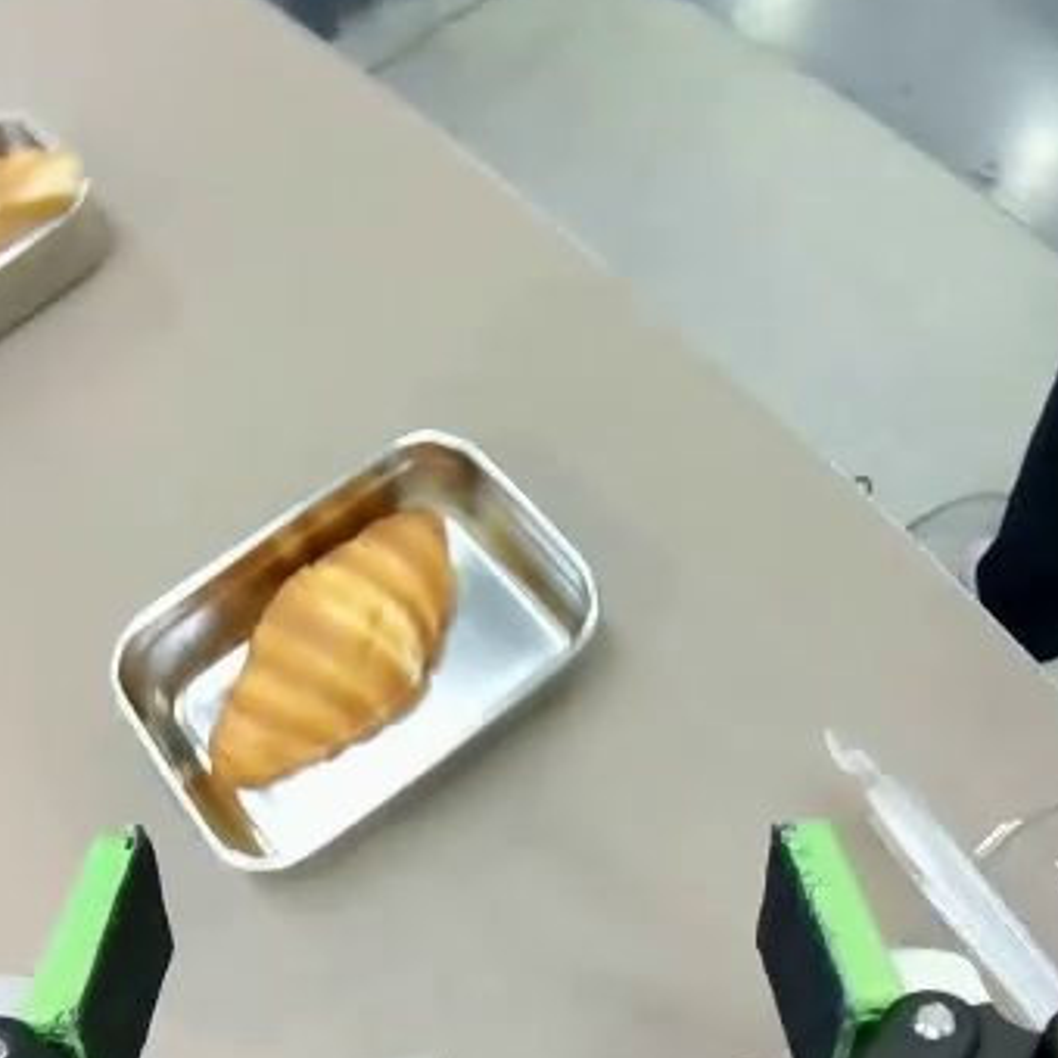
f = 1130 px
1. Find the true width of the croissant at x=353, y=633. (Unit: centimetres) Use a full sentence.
The real width of the croissant at x=353, y=633 is roughly 7.3 cm.
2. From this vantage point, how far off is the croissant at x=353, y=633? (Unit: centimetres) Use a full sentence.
The camera sees the croissant at x=353, y=633 at a depth of 45.9 cm.
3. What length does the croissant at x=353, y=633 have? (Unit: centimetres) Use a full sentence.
In real life, the croissant at x=353, y=633 is about 12.4 cm long.
